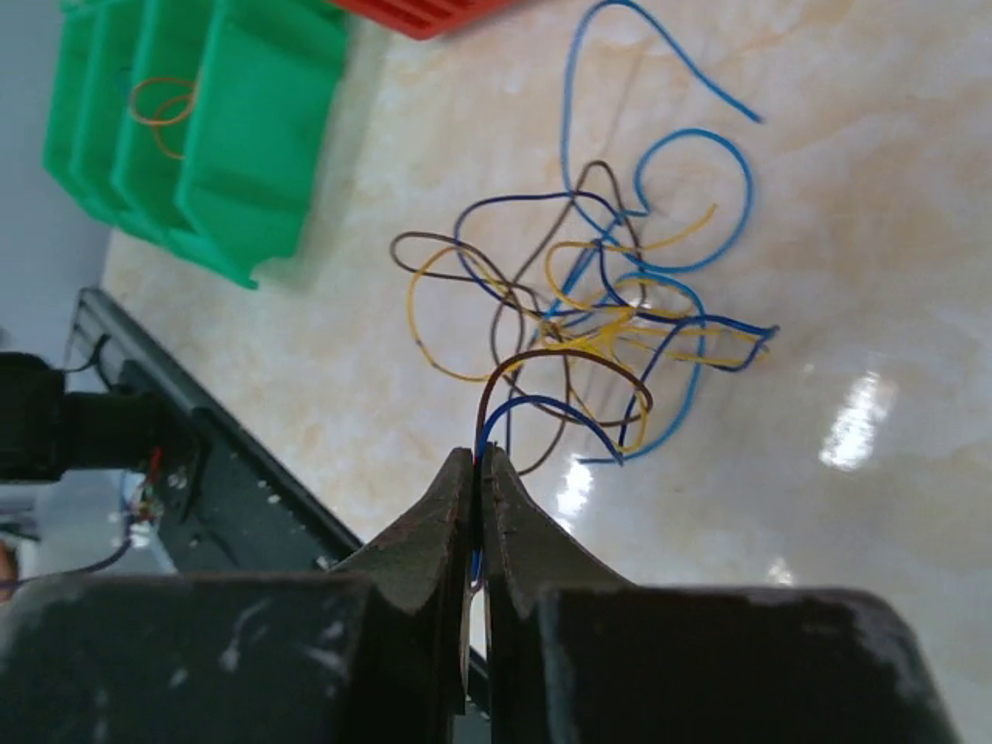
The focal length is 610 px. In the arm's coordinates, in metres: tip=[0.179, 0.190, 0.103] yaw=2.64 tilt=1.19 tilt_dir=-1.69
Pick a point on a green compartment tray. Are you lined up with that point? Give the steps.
Green compartment tray: pixel (228, 205)
Spot straight below the gripper: (658, 466)
Offset right in the picture ≈ -0.230 m
Offset up in the picture ≈ 0.149 m
Picture right, in the arm's axes = (cos(yaw), sin(yaw)) = (cos(2.64), sin(2.64)) = (-0.877, 0.481)
Picture up, in the arm's axes = (-sin(yaw), cos(yaw)) = (-0.481, -0.877)
Move = offset right * picture right + offset up * picture up = -0.230 * (-0.877, 0.481) + 0.149 * (-0.481, -0.877) = (0.130, -0.241) m
New position = tip + move = (0.179, 0.190) + (0.130, -0.241) = (0.309, -0.051) m
Length of the move = sqrt(0.130^2 + (-0.241)^2) = 0.274 m
Lined up (within 0.02 m)? 0.274 >= 0.02, so no
